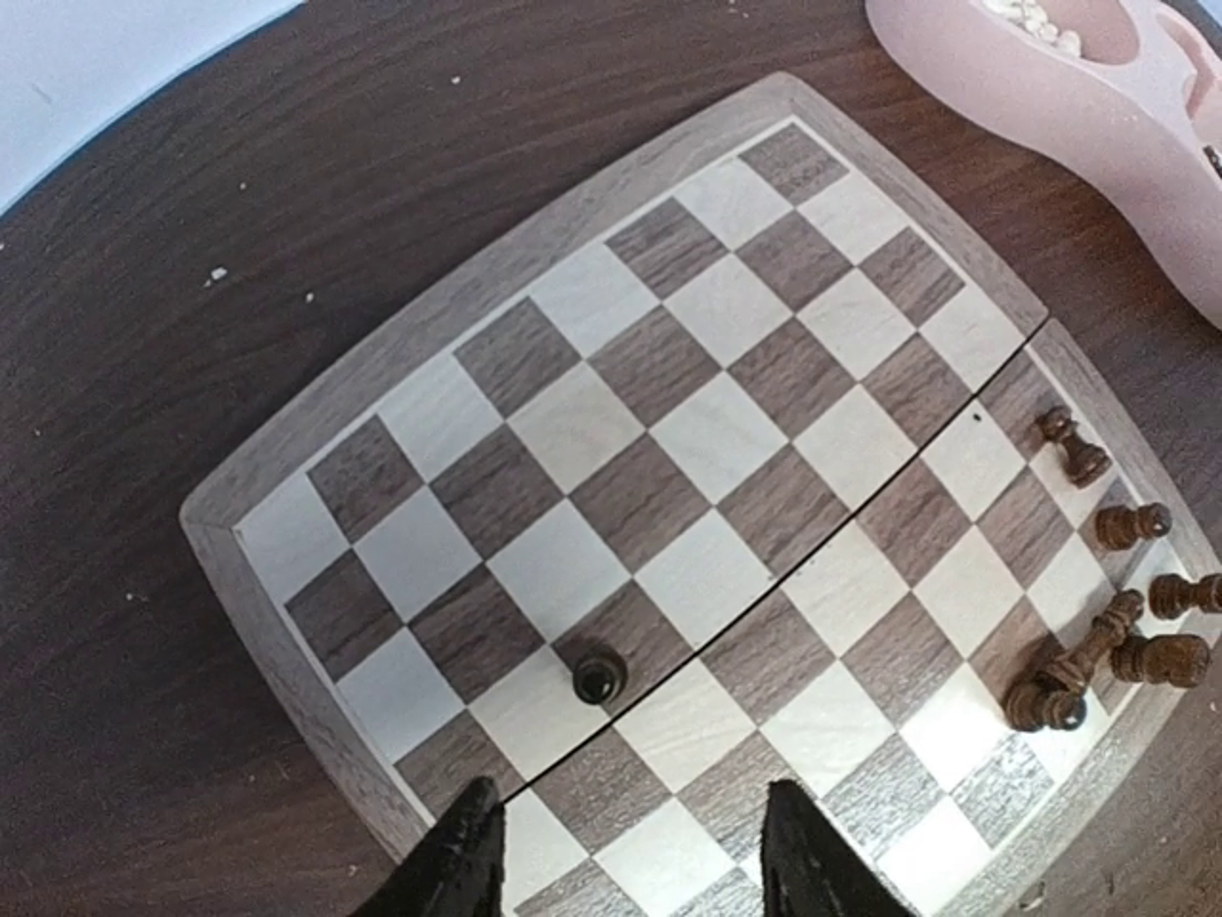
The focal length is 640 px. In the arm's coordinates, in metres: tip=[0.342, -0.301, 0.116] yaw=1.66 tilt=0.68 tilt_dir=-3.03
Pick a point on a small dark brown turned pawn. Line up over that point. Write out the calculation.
Small dark brown turned pawn: at (1089, 459)
Where the gripper would land: (638, 737)
Offset right in the image ≈ 0.145 m
Offset up in the image ≈ 0.077 m
Image right, in the arm's axes = (cos(yaw), sin(yaw)) = (cos(1.66), sin(1.66)) = (-0.089, 0.996)
Image up, in the arm's axes = (-sin(yaw), cos(yaw)) = (-0.996, -0.089)
Move = offset right × image right + offset up × image up = 0.145 × (-0.089, 0.996) + 0.077 × (-0.996, -0.089) = (-0.090, 0.138) m
New position = tip + move = (0.342, -0.301) + (-0.090, 0.138) = (0.252, -0.163) m
Distance to move = √((-0.090)² + 0.138²) = 0.165 m
Lined up already (within 0.02 m)? 0.165 ≥ 0.02, so no
